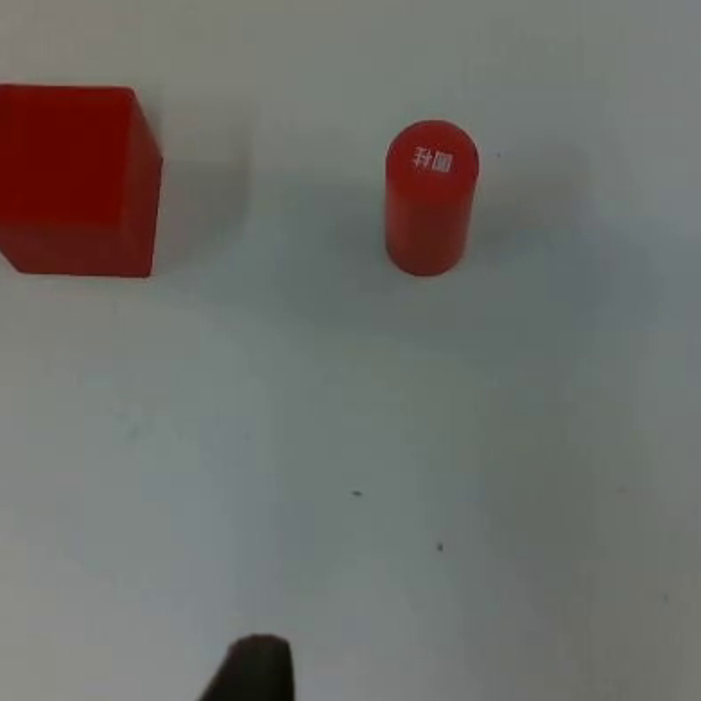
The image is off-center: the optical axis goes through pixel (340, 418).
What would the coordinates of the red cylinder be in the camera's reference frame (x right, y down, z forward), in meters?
[0.028, -0.080, 0.337]
